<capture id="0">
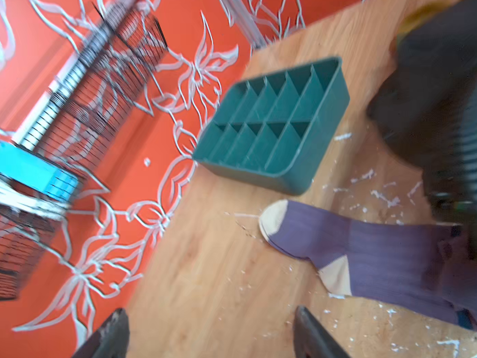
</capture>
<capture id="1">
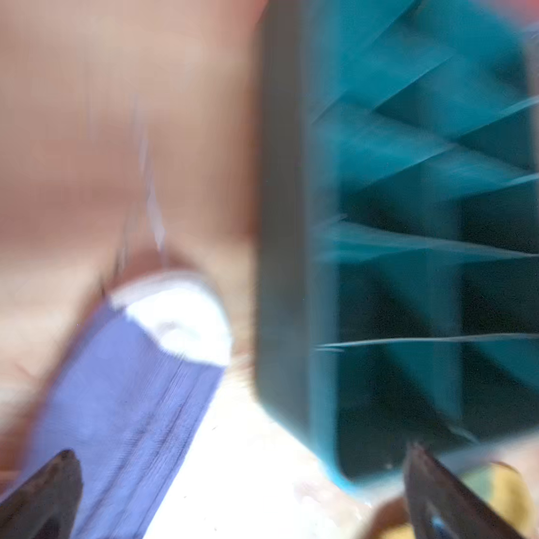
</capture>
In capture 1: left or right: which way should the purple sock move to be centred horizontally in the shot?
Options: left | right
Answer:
right
